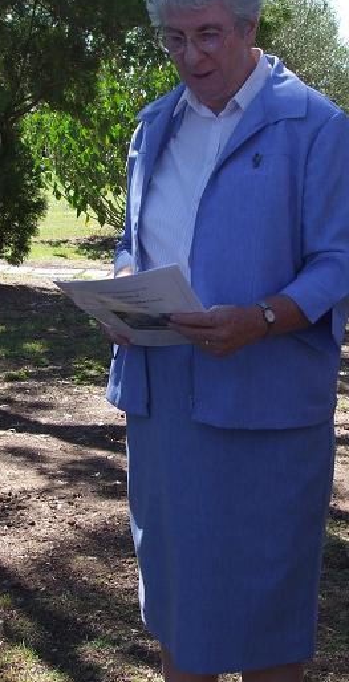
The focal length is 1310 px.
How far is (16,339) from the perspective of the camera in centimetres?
981

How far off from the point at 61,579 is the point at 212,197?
228 centimetres

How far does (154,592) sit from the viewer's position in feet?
9.04

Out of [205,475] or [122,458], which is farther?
[122,458]

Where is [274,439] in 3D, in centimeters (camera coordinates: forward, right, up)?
(256, 19, -19)

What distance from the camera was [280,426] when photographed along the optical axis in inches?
99.4

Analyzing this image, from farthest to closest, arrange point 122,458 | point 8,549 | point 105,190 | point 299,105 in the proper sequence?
point 105,190, point 122,458, point 8,549, point 299,105

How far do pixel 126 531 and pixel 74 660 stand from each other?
1.21m

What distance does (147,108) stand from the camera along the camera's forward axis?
2781 mm

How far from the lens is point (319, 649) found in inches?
154

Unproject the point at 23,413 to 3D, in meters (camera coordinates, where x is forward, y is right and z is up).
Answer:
(7.21, -0.84, -0.40)

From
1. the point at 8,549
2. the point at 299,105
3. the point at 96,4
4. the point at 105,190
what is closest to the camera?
the point at 299,105

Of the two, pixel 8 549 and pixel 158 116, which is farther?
pixel 8 549

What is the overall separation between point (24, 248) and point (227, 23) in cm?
1005

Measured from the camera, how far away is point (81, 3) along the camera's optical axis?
10.8 meters

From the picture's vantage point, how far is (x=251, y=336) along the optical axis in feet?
7.93

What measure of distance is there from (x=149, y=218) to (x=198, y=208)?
15 centimetres

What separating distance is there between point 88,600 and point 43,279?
901cm

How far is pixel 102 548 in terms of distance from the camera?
15.7ft

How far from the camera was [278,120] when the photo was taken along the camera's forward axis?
2.50 metres

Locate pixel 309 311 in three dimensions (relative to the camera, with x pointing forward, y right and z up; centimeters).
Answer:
(245, 25, 6)

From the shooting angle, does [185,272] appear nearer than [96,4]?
Yes

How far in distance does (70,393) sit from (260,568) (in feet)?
17.3
